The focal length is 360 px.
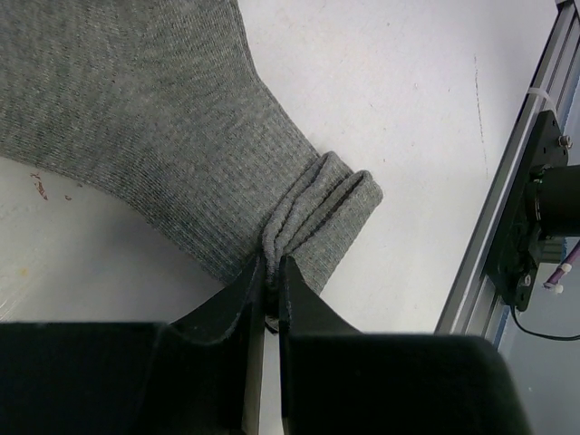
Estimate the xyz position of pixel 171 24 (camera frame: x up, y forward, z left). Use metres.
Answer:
(0.074, 0.133, 0.044)

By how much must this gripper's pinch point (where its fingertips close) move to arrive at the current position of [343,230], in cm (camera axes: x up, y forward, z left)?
(1.3, 1.6, -3.2)

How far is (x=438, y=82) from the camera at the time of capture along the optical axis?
251 mm

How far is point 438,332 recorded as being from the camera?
0.800 ft

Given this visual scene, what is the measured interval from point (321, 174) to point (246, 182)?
0.121 ft

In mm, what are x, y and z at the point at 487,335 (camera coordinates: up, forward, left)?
(-92, 280, -158)

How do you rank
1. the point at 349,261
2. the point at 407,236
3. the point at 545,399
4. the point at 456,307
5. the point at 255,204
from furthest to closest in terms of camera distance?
1. the point at 545,399
2. the point at 456,307
3. the point at 407,236
4. the point at 349,261
5. the point at 255,204

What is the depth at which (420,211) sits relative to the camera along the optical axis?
0.767 ft

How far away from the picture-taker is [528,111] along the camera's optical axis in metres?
0.34

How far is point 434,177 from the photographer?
9.65 inches

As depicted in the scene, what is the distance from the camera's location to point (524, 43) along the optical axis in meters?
0.35

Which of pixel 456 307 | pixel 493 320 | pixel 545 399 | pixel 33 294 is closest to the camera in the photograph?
pixel 33 294

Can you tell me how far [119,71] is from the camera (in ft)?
0.41

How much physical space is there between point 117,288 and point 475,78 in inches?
11.82

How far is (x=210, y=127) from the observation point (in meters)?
0.14

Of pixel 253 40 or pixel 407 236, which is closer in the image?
pixel 253 40

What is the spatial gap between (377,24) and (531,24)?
0.849 ft

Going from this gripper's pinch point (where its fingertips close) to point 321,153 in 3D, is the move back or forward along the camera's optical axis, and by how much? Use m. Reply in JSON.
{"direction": "forward", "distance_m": 0.033}

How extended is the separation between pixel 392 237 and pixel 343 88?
0.303ft

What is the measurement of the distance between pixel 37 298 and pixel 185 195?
58 millimetres

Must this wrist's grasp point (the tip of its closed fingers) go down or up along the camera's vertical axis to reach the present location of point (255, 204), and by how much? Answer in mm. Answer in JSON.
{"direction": "up", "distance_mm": 24}

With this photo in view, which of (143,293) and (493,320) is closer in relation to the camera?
(143,293)

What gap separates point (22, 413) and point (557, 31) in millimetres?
559

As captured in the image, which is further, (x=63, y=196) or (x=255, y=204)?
(x=255, y=204)

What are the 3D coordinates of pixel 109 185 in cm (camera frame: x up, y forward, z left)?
(1.2, 12.1, 6.2)

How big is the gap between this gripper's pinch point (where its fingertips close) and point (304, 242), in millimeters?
17

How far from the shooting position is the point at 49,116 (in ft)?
0.36
